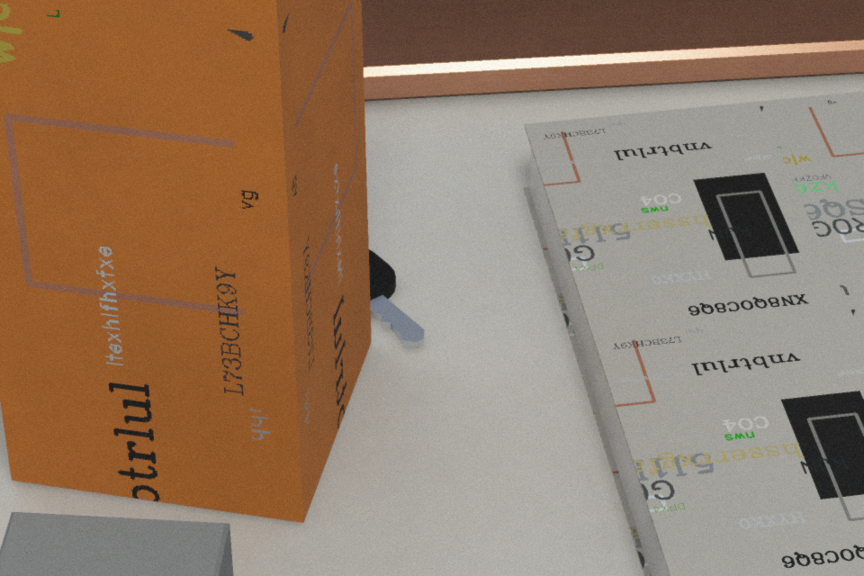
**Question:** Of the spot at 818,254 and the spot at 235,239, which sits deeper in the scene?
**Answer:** The spot at 818,254

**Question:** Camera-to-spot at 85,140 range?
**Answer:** 23.4 inches

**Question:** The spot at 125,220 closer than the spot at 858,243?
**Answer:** Yep

